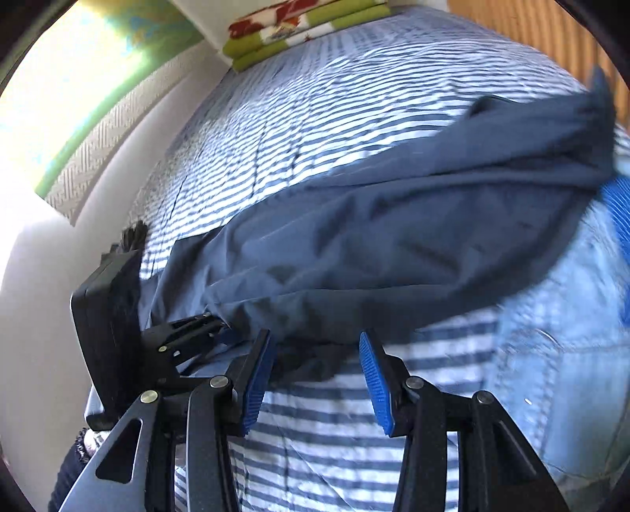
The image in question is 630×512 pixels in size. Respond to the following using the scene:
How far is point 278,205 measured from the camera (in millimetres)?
270

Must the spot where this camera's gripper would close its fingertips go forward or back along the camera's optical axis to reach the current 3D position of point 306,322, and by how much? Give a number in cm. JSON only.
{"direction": "forward", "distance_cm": 5.9}

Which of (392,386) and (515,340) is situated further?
(515,340)

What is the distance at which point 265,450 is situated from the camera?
0.599 ft

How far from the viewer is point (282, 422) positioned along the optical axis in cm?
18.9

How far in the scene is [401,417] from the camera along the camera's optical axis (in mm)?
65

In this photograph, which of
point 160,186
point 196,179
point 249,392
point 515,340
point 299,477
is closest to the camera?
point 249,392

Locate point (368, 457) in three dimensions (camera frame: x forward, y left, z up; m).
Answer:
(0.147, -0.040, -0.143)

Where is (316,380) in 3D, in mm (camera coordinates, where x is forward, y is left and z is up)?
(192, 0, -90)

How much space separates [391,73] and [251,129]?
1.010 ft

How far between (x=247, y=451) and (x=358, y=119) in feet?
1.43

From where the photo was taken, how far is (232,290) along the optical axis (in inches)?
8.90

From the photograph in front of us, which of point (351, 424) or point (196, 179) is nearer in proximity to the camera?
point (351, 424)

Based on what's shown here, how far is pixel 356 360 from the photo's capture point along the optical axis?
0.18 meters

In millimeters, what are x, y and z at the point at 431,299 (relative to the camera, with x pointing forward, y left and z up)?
(163, -83, -19)

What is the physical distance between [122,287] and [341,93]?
444 mm

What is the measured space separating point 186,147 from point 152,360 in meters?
0.75

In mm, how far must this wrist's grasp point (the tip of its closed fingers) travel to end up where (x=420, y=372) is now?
91

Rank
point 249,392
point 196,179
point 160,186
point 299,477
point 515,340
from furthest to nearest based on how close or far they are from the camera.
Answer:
point 160,186 > point 196,179 > point 299,477 > point 515,340 > point 249,392

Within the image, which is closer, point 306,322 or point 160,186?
point 306,322

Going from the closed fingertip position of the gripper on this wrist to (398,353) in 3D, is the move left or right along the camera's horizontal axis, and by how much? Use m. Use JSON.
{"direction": "right", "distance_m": 0.062}

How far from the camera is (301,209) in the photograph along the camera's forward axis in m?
0.25

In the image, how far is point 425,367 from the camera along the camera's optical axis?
160 millimetres

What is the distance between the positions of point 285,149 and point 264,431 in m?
0.37

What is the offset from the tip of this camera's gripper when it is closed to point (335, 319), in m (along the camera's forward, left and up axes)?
(0.054, -0.013, 0.002)

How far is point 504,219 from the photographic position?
140mm

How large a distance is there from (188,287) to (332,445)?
0.874 feet
